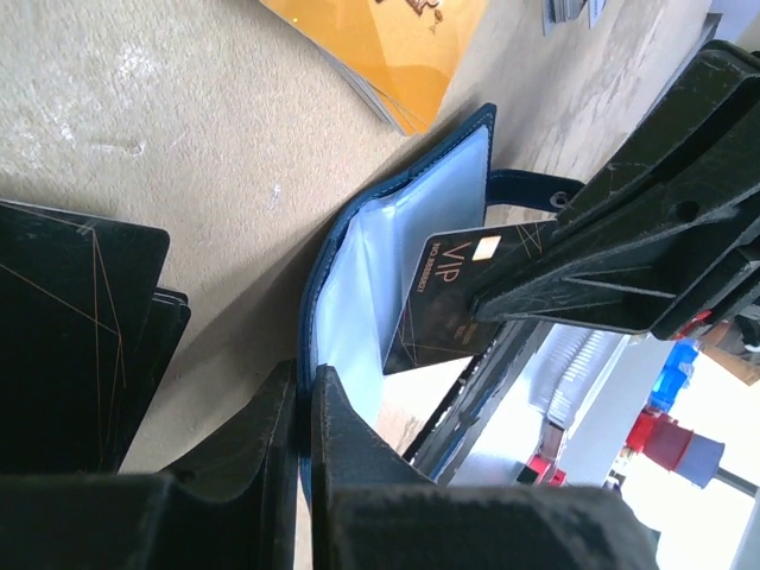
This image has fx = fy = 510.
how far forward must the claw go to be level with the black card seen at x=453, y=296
About 2.1 in

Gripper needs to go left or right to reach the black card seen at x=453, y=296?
Right

